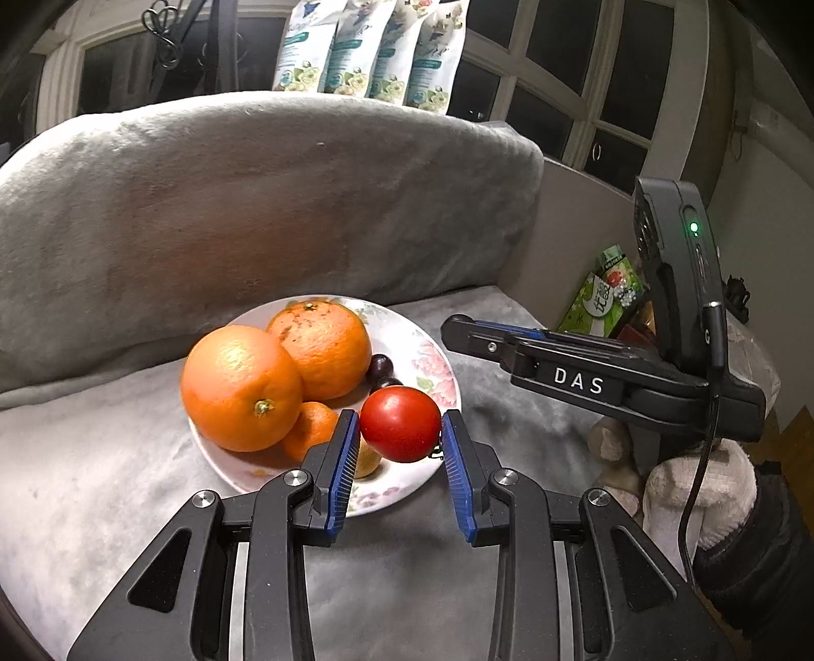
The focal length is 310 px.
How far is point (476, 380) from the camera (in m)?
0.260
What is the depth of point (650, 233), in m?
0.105
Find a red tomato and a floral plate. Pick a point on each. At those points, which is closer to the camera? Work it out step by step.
Red tomato: pixel (400, 421), depth ≈ 11.3 cm
Floral plate: pixel (419, 363), depth ≈ 23.2 cm
Comparison: 11.3 < 23.2
Closer to the camera: red tomato
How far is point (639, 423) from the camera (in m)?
0.087
